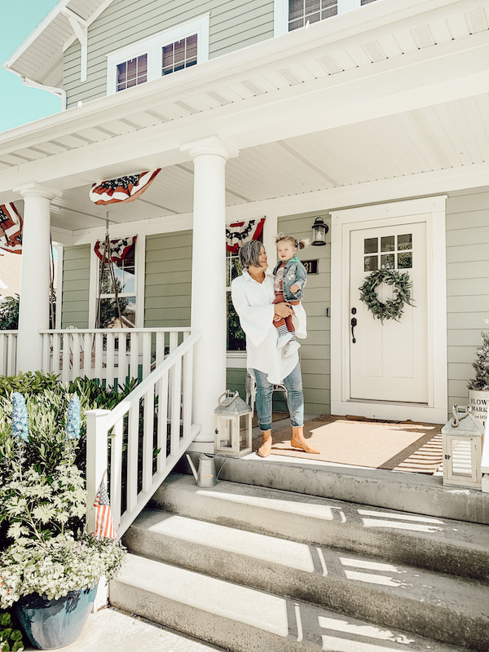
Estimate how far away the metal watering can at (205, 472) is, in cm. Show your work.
Opposite edges: (189, 467), (221, 467)
Actual span ≈ 20.1 cm
Span in pixels = 221 - 189 = 32 px
Focal length ≈ 500 px
Depth = focal length × actual span / span in pixels = 500 × 20.1 / 32 = 314.1 cm
